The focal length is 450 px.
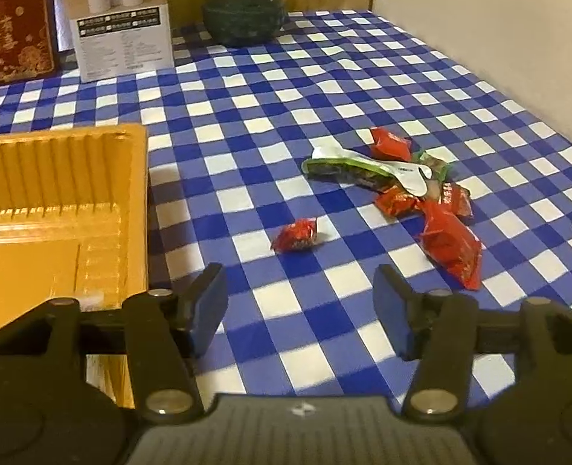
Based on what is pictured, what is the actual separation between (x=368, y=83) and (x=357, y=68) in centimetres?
4.5

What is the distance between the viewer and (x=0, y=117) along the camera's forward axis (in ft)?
1.548

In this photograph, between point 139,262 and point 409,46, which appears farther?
point 409,46

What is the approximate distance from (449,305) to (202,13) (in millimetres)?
640

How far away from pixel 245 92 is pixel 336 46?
20.1 centimetres

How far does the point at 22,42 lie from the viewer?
0.497m

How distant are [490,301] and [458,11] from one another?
48.1 centimetres

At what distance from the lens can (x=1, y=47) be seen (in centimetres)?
48.8

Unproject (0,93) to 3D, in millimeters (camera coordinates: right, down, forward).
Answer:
(-399, -175, 513)

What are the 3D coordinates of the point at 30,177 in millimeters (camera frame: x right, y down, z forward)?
(-227, -41, 352)

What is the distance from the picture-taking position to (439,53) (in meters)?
0.639

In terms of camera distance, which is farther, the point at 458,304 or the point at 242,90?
the point at 242,90

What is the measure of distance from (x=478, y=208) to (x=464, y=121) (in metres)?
0.160

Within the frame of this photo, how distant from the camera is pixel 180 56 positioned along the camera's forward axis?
596 mm

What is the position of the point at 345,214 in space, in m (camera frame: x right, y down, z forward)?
(0.050, -0.015, 0.381)

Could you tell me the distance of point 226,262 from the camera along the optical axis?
1.111ft

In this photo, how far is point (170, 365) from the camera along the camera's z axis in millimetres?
75

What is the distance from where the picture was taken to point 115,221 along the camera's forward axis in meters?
0.367

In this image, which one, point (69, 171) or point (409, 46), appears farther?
point (409, 46)

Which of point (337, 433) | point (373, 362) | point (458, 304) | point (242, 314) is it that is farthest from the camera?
point (242, 314)

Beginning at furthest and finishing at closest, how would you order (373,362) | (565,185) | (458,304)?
(565,185), (373,362), (458,304)

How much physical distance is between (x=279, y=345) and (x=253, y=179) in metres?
0.174

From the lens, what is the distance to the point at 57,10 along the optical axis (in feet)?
1.780
